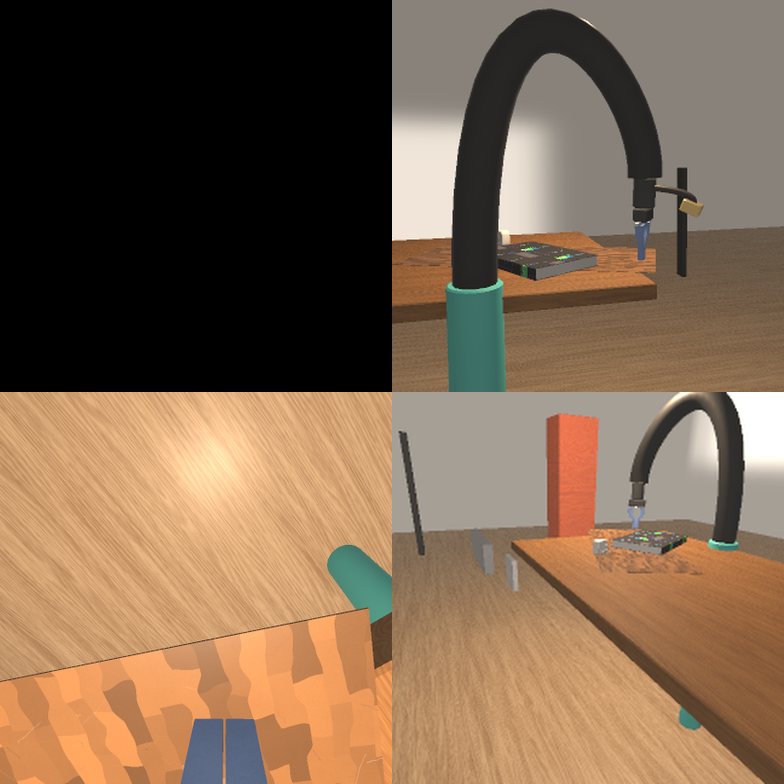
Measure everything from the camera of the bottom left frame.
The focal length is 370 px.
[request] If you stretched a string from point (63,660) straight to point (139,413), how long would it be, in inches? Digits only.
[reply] 25.4
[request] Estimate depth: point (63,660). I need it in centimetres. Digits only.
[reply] 101.9
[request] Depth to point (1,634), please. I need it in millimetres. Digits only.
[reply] 999
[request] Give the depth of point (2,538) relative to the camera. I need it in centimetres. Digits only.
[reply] 89.4
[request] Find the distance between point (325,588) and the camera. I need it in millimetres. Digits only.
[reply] 886
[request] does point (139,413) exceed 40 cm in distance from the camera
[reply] Yes
